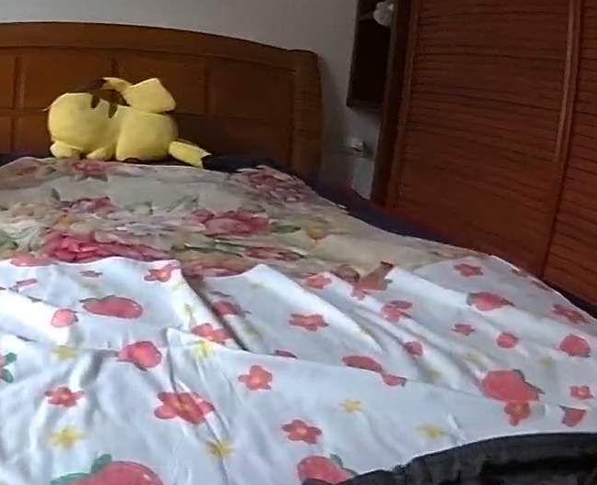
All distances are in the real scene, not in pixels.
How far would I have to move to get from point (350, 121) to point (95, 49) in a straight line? 87 cm
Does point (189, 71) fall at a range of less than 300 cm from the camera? yes
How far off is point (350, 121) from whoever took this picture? 197 cm
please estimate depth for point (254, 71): 179 cm
